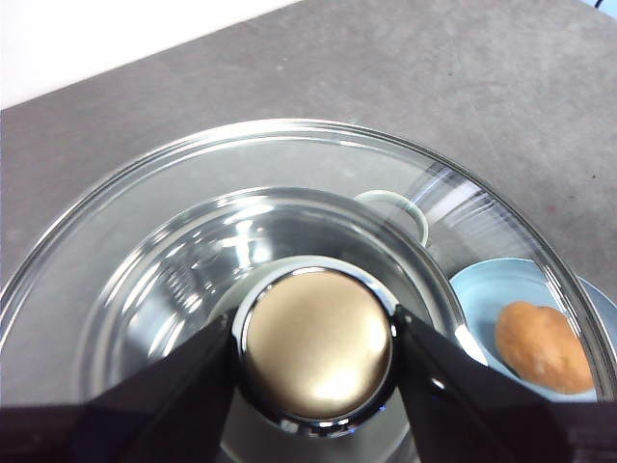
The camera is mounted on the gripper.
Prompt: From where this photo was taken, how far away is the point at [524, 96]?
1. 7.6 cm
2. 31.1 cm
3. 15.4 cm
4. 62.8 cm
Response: 4

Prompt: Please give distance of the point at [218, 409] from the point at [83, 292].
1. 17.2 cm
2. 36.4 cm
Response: 2

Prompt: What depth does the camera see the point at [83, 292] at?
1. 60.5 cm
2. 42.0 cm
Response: 2

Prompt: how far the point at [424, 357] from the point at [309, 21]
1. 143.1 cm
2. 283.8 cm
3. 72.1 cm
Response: 3

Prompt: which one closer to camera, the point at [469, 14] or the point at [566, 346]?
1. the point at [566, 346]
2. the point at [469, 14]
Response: 1

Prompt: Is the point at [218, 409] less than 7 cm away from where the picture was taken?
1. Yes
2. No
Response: 2

